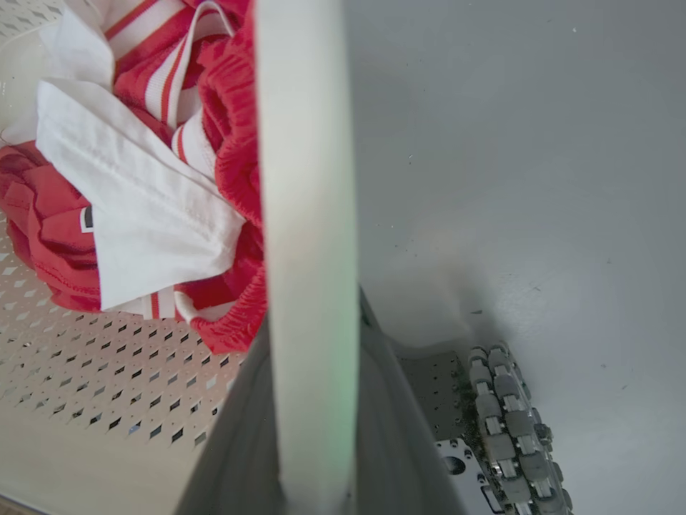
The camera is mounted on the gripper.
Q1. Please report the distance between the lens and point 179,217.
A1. 176 millimeters.

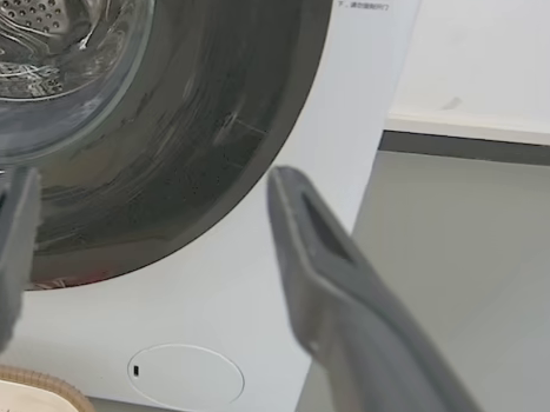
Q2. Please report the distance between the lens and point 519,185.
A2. 1130 millimeters.

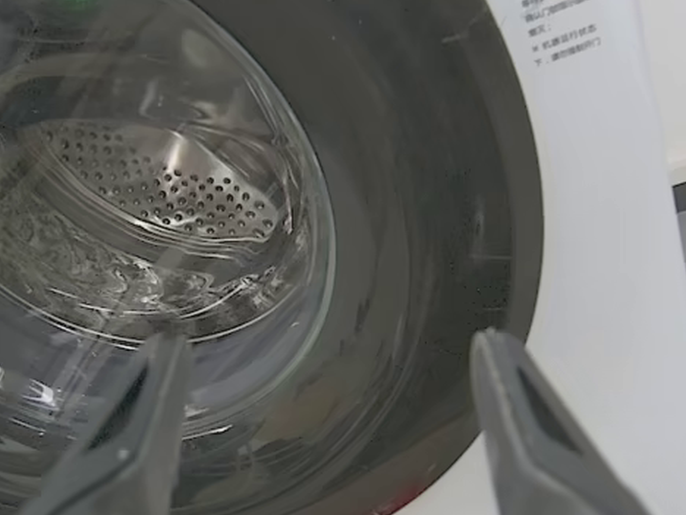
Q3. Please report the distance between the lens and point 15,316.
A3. 483 millimeters.

